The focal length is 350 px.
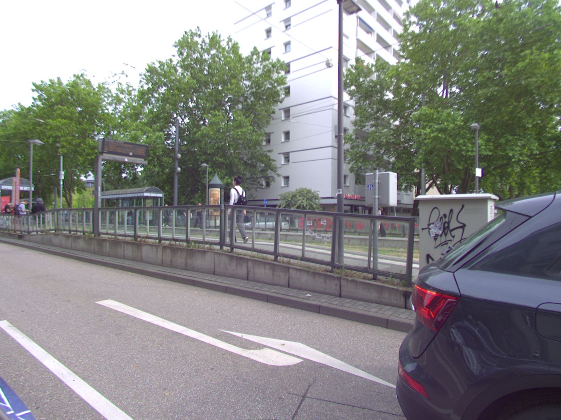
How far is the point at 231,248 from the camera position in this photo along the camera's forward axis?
746 centimetres

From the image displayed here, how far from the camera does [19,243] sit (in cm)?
1569

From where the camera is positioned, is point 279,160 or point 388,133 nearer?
point 388,133

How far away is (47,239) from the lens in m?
14.0

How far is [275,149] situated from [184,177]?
40.4 feet

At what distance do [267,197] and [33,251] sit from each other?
33.2 metres

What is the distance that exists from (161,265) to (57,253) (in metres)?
5.80

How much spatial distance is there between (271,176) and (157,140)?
50.1ft

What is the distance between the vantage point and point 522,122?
82.2ft

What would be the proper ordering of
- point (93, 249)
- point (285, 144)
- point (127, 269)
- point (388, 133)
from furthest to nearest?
1. point (285, 144)
2. point (388, 133)
3. point (93, 249)
4. point (127, 269)

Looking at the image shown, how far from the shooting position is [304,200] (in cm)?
3367

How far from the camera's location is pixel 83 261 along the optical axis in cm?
1029

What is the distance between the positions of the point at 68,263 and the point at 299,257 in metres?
8.01

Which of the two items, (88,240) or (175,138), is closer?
(88,240)

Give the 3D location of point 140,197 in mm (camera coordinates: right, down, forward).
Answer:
(-11120, -999, 27574)

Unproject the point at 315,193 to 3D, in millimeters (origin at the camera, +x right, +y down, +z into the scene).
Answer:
(3402, -1593, 34456)

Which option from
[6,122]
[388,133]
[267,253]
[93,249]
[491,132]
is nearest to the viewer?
[267,253]

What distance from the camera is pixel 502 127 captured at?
26227mm

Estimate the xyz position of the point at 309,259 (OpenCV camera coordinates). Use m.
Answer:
(0.48, 0.80, 5.81)

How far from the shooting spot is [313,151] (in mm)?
40914

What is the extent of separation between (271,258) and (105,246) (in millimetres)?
6565

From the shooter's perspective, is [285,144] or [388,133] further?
[285,144]

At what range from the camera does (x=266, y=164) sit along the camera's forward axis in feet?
129
